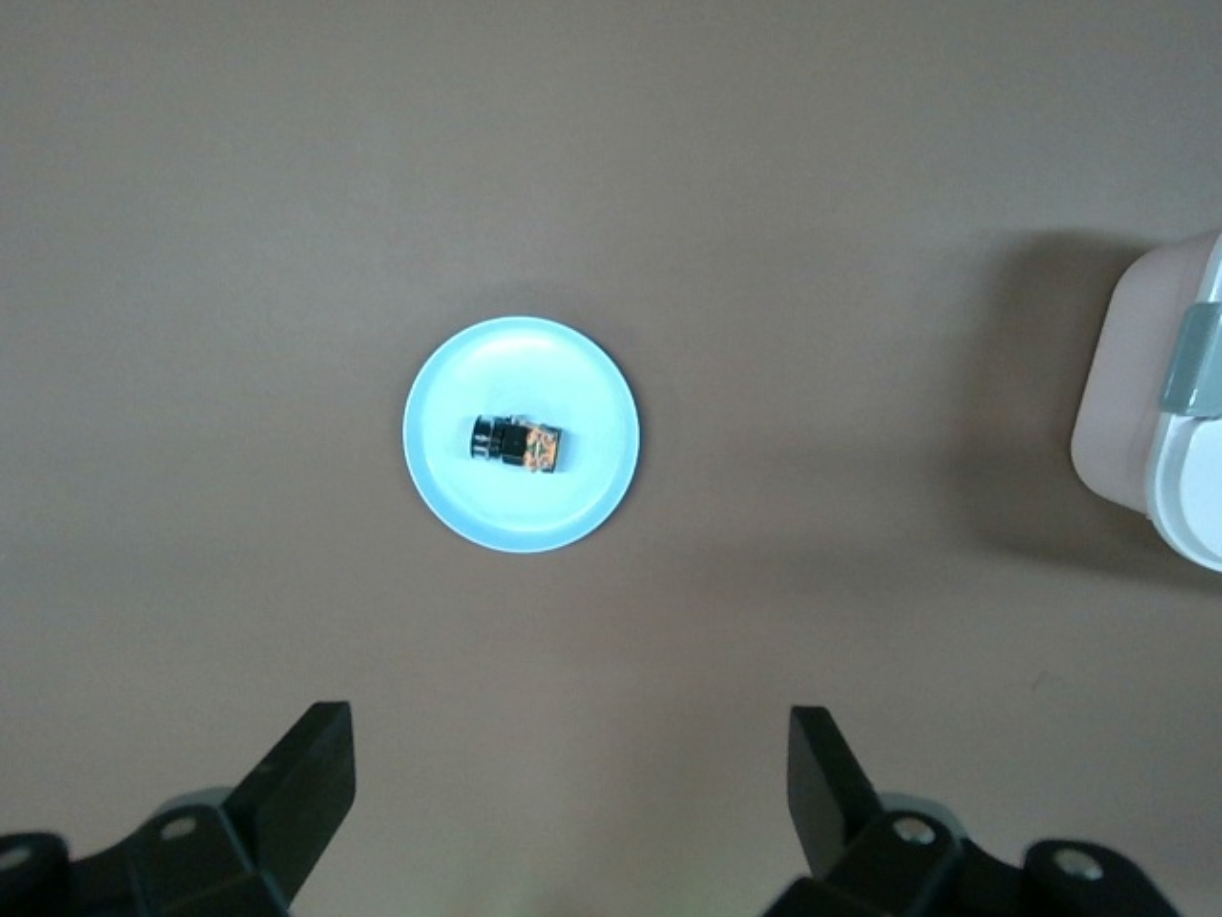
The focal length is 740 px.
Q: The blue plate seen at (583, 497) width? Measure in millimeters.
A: 188 millimeters wide.
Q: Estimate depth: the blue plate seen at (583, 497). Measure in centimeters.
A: The blue plate seen at (583, 497) sits about 59.9 centimeters away.
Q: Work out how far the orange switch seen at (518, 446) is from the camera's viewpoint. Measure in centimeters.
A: Somewhere near 56.8 centimeters.
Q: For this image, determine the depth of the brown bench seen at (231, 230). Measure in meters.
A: 0.583 meters.
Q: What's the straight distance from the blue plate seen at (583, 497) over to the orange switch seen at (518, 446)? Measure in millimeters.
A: approx 70 millimeters
